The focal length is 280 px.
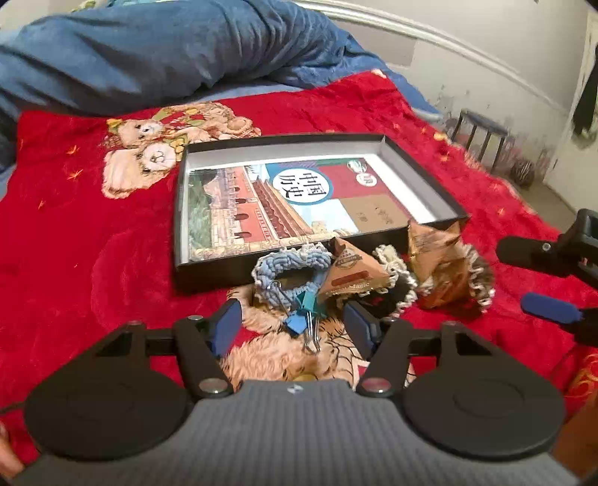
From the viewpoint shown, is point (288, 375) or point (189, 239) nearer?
point (288, 375)

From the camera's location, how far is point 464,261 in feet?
0.720

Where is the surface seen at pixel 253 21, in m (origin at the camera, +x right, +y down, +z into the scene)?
(-0.107, -0.554, 0.550)

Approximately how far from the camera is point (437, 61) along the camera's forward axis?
3.722ft

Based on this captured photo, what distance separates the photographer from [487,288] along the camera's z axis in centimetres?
20.1

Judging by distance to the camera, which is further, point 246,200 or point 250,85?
point 250,85

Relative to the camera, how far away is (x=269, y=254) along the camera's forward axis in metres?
0.222

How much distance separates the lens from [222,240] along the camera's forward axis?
0.274 metres

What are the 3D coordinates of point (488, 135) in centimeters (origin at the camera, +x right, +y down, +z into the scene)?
(97.8, -52.0, 109.7)

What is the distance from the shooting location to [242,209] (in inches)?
12.17

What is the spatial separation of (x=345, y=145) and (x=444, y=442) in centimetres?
42.5

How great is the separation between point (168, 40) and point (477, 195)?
0.698m

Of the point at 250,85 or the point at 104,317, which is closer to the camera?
the point at 104,317

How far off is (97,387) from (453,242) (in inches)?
10.69

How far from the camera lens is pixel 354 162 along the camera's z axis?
0.402 m

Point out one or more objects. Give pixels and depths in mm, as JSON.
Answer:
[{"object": "brown scrunchie", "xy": [482, 274], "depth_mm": 206}, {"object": "black shallow box", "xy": [426, 176], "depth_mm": 350}, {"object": "red blanket", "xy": [93, 243], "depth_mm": 243}, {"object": "blue crocheted scrunchie", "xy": [288, 265], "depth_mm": 219}, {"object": "history book", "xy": [284, 202], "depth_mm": 325}, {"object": "small stool", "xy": [483, 121], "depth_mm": 1135}]

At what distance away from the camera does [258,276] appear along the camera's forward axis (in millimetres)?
217

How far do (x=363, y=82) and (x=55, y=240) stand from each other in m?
0.766
